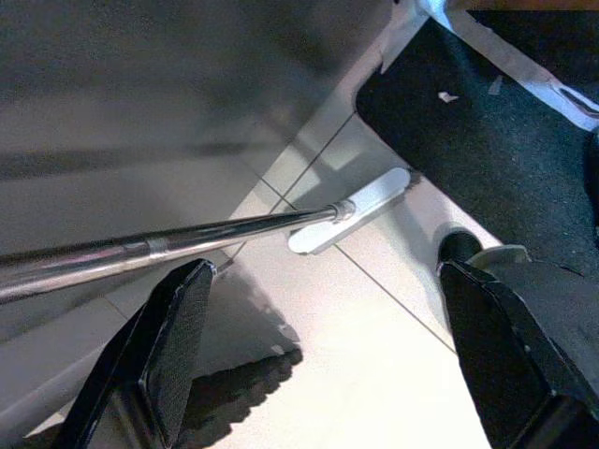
depth of pixel (128, 393)
Spell it out.
six centimetres
What distance is pixel (365, 134) from the camera at? Spell it out.
sixty-three centimetres
Is pixel (388, 192) located more distant from the camera compared to pixel (327, 383)? (yes/no)
no
For the log: distance between pixel (518, 215) and pixel (128, 393)? Spell it out.
sixty-two centimetres
Please compute the straight-line distance between pixel (327, 383) and pixel (445, 355). Spell it out.
twenty-one centimetres
Pixel (461, 53): more than 80 centimetres from the lens or not? (yes/no)
no
distance from pixel (365, 134) to pixel (461, 53)? Spell it out.
eighteen centimetres
What's the camera's distance to pixel (445, 355)? Spell it out.
sixty-three centimetres
